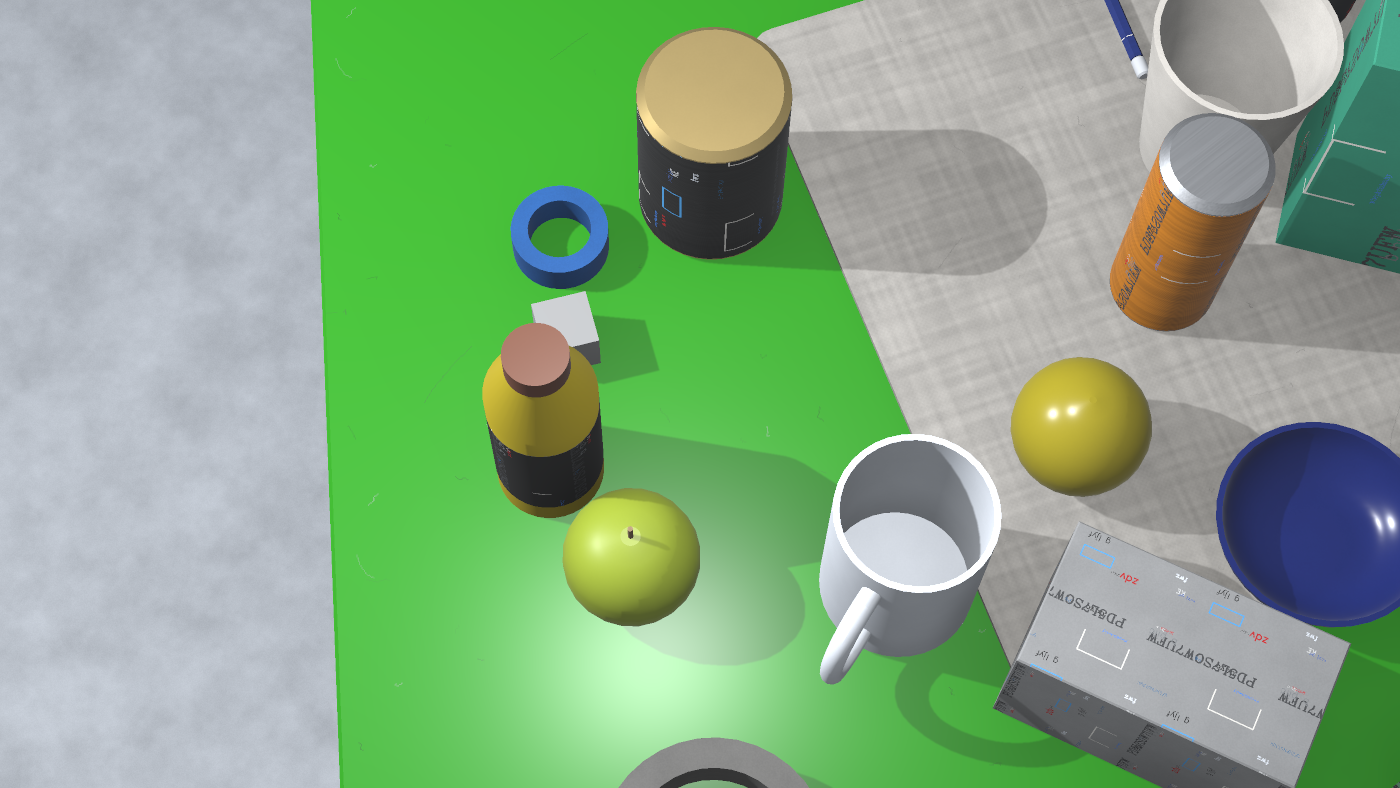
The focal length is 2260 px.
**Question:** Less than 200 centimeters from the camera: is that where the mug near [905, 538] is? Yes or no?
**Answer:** Yes.

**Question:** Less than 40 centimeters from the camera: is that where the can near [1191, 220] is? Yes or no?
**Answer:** No.

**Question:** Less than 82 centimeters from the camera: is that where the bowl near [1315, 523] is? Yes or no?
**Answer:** No.

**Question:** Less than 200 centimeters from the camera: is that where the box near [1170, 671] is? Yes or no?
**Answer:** Yes.

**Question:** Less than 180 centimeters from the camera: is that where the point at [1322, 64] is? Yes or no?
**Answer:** Yes.

